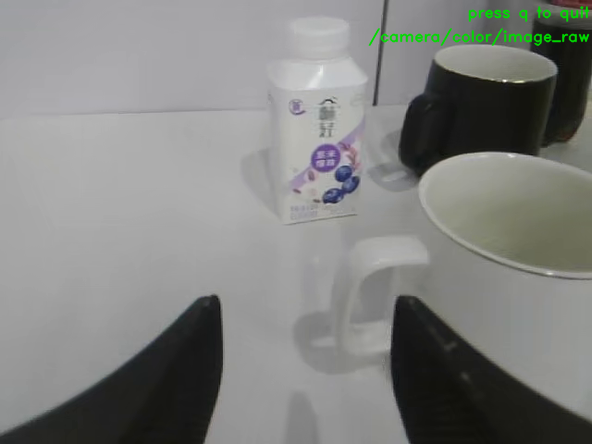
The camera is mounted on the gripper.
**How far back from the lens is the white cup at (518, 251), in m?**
0.21 m

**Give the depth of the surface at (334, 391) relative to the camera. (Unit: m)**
0.20 m

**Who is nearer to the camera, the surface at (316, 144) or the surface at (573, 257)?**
the surface at (573, 257)

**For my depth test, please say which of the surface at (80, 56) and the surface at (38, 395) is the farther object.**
the surface at (80, 56)

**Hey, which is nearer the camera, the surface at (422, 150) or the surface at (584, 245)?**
the surface at (584, 245)

